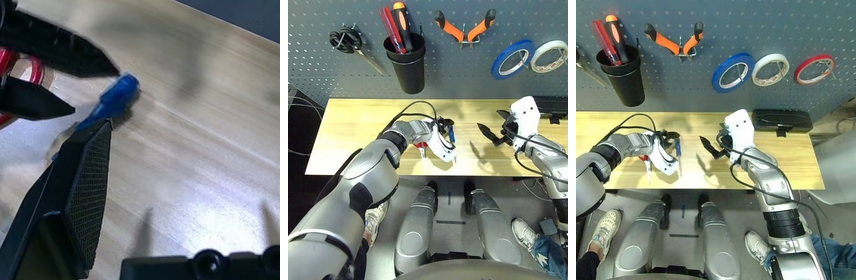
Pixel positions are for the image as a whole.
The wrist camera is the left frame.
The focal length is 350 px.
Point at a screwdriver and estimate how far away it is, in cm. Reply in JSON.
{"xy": [113, 99], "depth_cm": 25.1}
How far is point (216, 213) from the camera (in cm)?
20.7
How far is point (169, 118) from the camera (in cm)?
24.0
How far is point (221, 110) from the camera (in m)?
0.24
